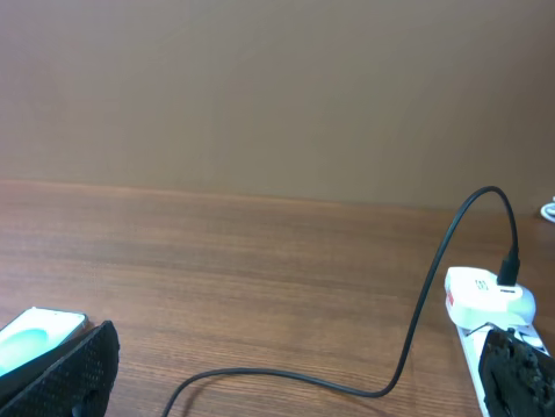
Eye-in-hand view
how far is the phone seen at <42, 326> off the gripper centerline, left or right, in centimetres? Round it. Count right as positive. -24
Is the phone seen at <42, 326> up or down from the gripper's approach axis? down
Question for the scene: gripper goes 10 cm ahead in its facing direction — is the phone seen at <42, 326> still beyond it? Yes
